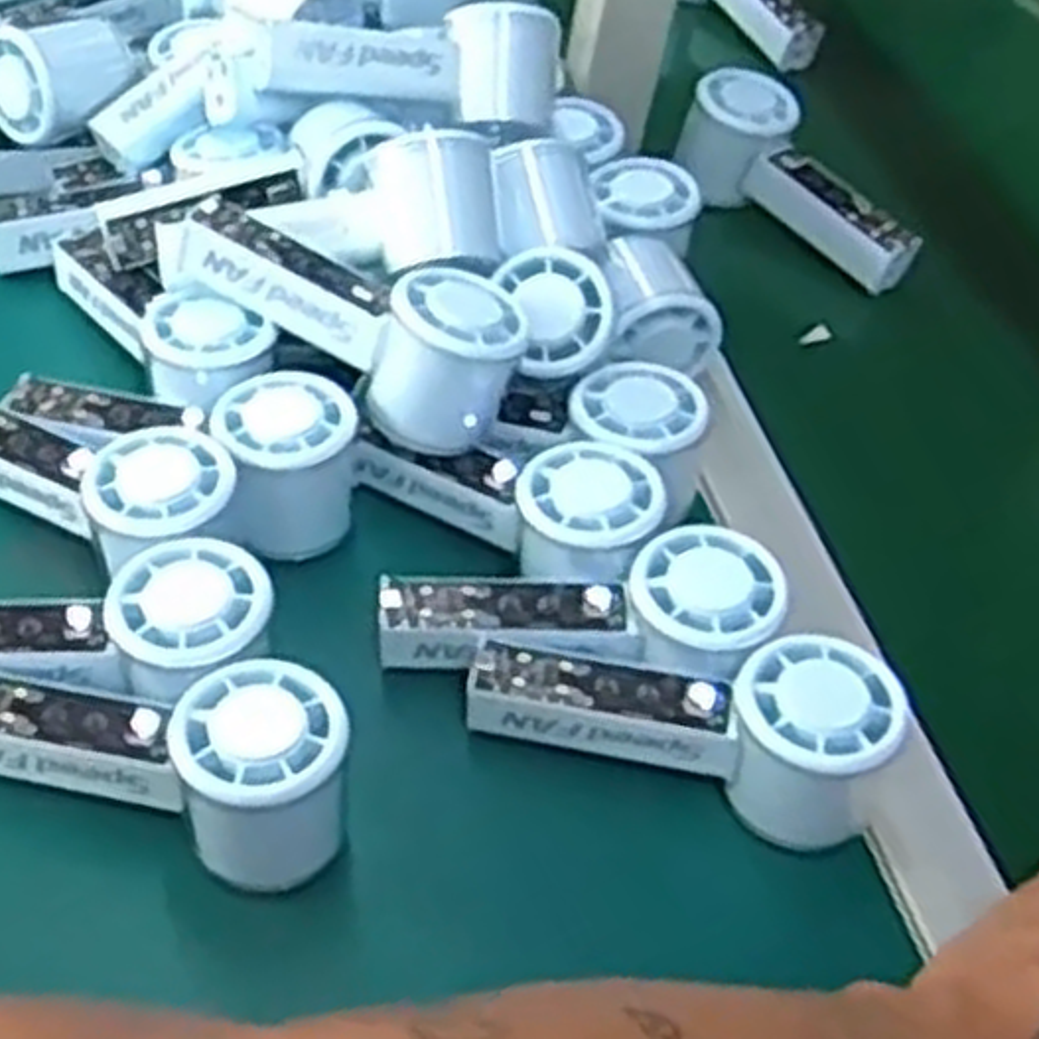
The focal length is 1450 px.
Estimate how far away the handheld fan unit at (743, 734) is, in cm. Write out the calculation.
Endpoints: (477, 650), (872, 798)
Real span ≈ 15.2 cm
Span in pixels = √((872 − 477)² + (798 − 650)²) = 422 px
Distance from the camera = focal length × real span / span in pixels = 1450 × 15.2 / 422 = 52.2 cm
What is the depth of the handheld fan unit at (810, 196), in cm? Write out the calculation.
Endpoints: (697, 82), (882, 294)
Real span ≈ 15.6 cm
Span in pixels = √((882 − 697)² + (294 − 82)²) = 281 px
Distance from the camera = focal length × real span / span in pixels = 1450 × 15.6 / 281 = 80.5 cm
